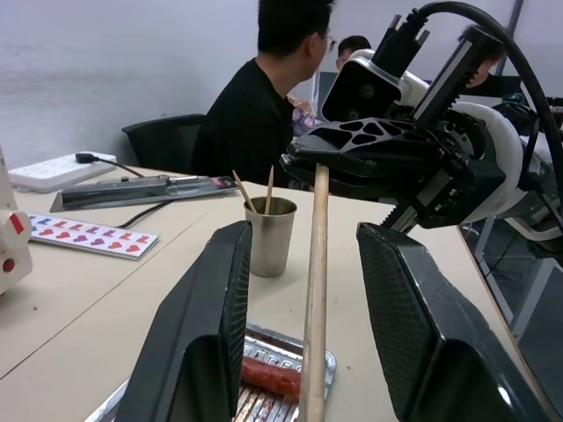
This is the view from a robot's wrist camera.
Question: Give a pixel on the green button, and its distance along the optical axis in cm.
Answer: Can't see any green button.

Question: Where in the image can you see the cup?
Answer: column 268, row 234

